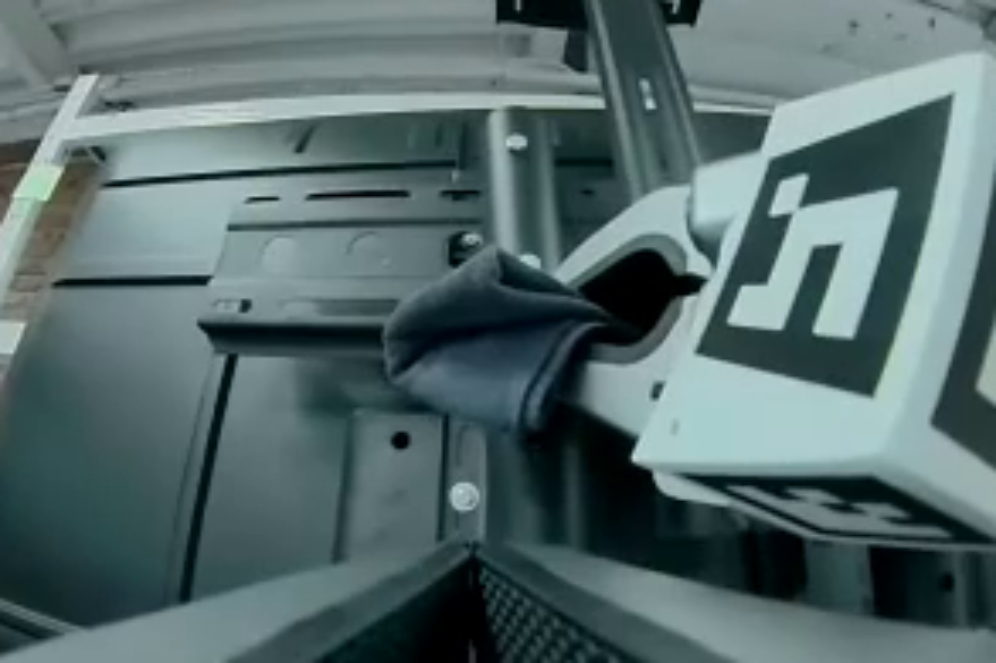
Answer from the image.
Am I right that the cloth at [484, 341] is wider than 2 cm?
yep

